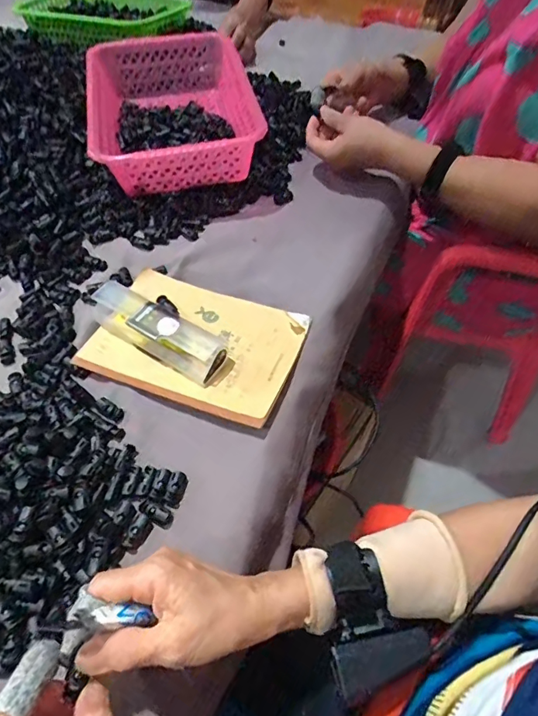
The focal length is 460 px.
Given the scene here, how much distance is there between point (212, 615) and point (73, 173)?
1.803 ft

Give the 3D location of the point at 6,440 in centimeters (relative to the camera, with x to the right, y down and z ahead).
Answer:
(-22.5, 7.1, 39.1)

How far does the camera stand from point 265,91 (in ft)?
2.414

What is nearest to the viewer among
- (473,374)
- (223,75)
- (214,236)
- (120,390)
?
(120,390)

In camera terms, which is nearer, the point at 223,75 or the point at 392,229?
the point at 223,75

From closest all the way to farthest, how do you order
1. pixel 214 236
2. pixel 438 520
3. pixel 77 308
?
pixel 438 520 < pixel 77 308 < pixel 214 236

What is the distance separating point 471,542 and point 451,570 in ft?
0.081

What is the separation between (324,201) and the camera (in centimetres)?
65.1

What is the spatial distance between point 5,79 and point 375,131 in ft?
1.622

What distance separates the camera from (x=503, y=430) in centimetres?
122.1

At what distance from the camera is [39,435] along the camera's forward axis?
397mm

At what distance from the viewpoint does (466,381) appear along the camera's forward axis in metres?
1.109

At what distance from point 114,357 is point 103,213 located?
21.3 centimetres

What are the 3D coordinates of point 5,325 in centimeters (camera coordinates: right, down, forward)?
(-28.9, -3.6, 50.2)

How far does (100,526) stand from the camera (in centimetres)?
36.7

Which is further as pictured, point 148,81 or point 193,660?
point 148,81

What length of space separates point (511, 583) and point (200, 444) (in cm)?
26.7

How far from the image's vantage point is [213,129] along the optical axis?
0.649 metres

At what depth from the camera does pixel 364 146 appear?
0.602m

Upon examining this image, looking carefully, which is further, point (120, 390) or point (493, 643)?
point (120, 390)

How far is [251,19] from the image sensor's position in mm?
882

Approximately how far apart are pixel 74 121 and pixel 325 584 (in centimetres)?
64.8

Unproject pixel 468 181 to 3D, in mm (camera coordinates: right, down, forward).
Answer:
(272, -241, 625)
